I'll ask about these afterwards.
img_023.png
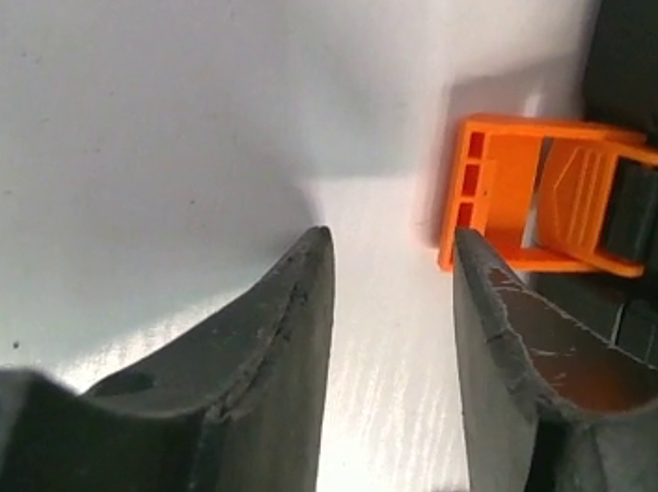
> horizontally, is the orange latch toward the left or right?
Right.
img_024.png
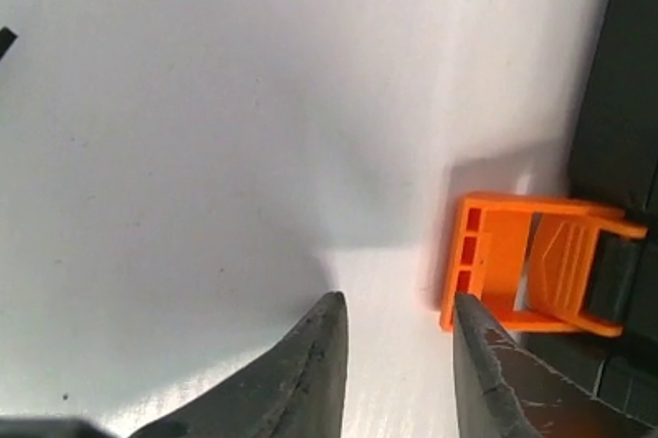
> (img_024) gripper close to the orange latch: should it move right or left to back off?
Left.
